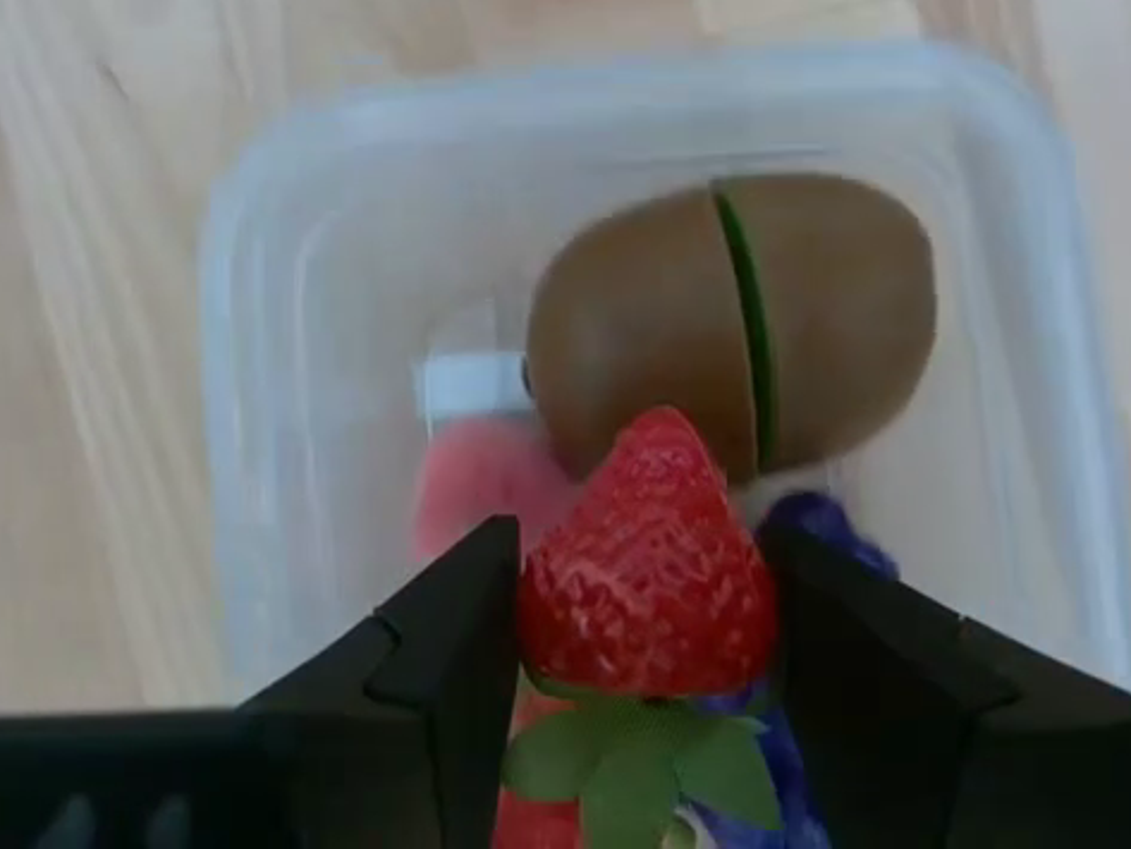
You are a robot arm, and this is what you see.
Seen from the camera, the red strawberry at pixel (646, 601) lies at a depth of 3 inches.
The breadth of the red strawberry at pixel (646, 601) is about 1 inch.
